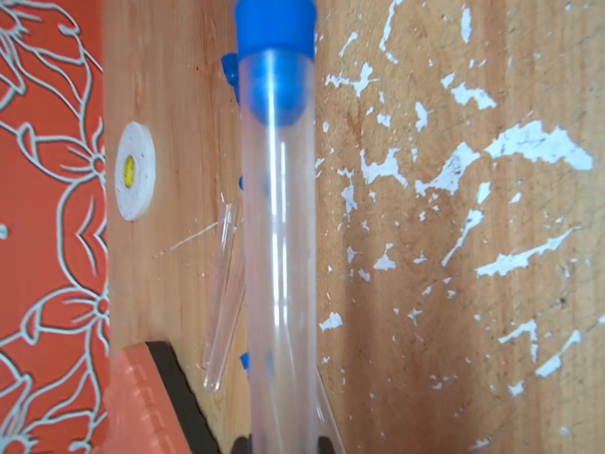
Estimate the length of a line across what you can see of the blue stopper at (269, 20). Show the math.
Physical size ≈ 1.7 cm
Edges: (235, 20), (315, 21)
Apparent size = √((315 − 235)² + (21 − 20)²) = 80 px
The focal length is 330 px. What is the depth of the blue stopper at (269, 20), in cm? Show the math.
Depth = focal length × physical size / apparent size = 330 × 1.7 / 80 = 7.0 cm
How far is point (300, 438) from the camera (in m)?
0.076
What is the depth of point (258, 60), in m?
0.070
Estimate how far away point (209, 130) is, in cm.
32.3
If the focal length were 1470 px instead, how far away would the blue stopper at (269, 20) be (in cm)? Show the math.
Depth = focal length × physical size / apparent size = 1470 × 1.7 / 80 = 31.2 cm
